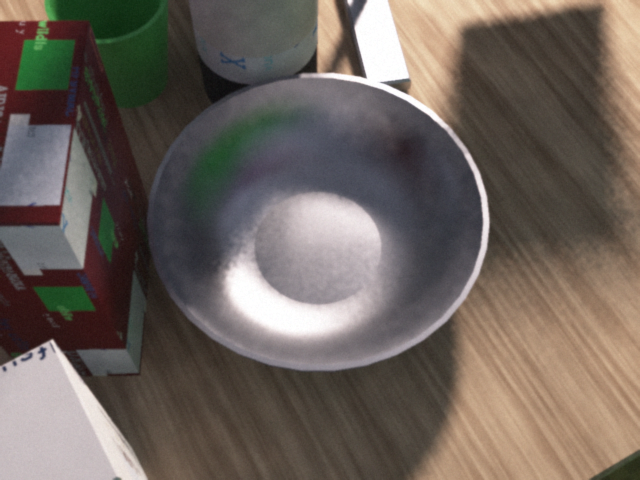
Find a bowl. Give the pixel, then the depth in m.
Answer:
(318, 222), 0.516 m

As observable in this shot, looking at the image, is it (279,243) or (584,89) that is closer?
(279,243)

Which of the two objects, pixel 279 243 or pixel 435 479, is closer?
pixel 435 479

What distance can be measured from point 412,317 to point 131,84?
226 millimetres

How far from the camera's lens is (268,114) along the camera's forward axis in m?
0.521

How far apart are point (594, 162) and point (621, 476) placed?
0.866m

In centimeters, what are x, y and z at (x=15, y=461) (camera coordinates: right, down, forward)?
(-10.4, 7.5, 29.3)

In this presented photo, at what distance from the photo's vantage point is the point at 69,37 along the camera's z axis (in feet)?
1.188

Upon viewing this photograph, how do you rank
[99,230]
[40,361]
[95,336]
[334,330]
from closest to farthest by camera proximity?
[40,361] < [99,230] < [95,336] < [334,330]

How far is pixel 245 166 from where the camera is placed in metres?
0.522

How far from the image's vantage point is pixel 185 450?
1.494 feet

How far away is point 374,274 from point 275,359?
0.088 meters

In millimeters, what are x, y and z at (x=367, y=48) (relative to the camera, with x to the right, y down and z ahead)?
(31, -127, 568)

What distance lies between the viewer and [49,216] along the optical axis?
0.322 metres

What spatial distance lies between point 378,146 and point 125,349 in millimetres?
196

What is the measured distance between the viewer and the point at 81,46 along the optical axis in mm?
360

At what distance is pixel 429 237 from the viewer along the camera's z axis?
1.644 feet

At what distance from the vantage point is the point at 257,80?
515mm

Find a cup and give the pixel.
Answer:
[128,54]
